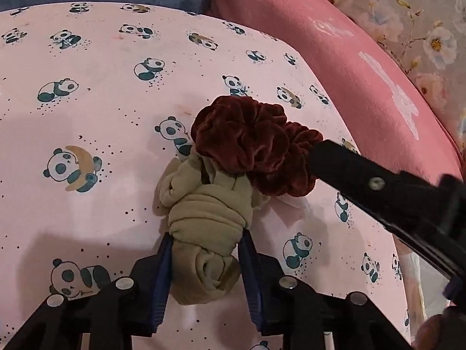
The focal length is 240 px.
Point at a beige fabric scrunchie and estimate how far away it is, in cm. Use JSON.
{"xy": [210, 204], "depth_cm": 11.3}
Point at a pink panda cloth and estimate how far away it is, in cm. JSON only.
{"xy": [39, 127], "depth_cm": 12.7}
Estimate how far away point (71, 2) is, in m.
0.197
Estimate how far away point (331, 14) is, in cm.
51.3
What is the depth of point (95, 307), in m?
0.063
